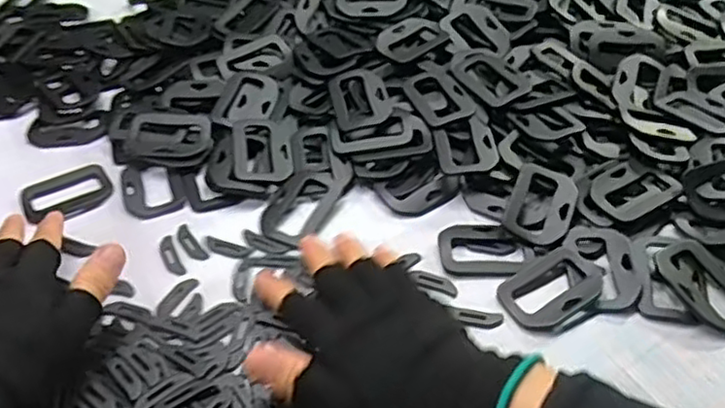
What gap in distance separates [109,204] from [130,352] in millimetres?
135

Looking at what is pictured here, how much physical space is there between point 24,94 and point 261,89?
0.21 meters

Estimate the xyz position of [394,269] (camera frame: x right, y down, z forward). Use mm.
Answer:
(19, 40, 408)

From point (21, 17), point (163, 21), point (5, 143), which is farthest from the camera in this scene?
point (21, 17)

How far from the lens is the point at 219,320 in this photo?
1.320ft

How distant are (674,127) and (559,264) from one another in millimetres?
158

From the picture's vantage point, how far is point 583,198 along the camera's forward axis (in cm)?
45.6

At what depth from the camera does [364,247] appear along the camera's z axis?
0.44m

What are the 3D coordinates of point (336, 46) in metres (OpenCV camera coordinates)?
(-0.022, -0.133, 0.566)

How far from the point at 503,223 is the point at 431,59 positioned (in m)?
0.19

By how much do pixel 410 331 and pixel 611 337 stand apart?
0.407 feet

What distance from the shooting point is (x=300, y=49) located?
57.0 cm

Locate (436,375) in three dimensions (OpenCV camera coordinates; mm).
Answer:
(36, 84, 328)

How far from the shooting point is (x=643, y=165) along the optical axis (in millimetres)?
476

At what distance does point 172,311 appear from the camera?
0.41 m

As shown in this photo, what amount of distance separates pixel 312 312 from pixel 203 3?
1.297 ft

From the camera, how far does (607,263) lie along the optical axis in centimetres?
42.5

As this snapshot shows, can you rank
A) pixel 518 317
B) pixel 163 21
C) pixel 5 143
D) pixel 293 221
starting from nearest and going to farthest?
pixel 518 317 < pixel 293 221 < pixel 5 143 < pixel 163 21

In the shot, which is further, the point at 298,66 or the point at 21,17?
the point at 21,17

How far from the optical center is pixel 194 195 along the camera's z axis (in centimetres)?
48.3

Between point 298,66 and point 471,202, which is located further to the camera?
point 298,66

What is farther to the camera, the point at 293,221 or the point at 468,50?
the point at 468,50

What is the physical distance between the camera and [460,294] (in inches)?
16.34
